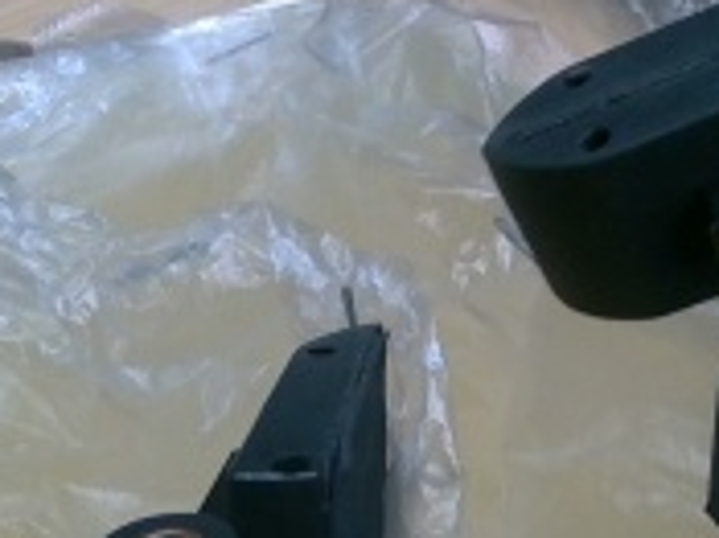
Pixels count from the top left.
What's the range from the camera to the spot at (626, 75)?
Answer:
Approx. 87 millimeters.
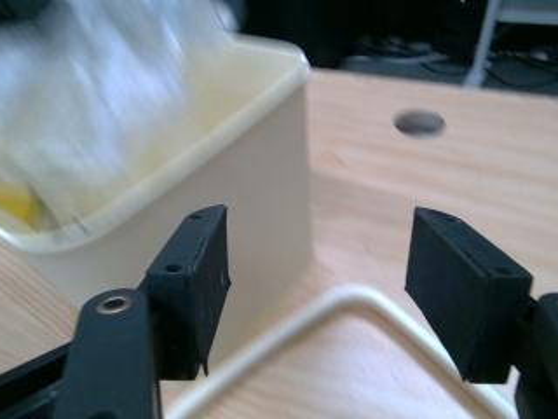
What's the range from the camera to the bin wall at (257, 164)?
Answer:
Approx. 176 millimeters.
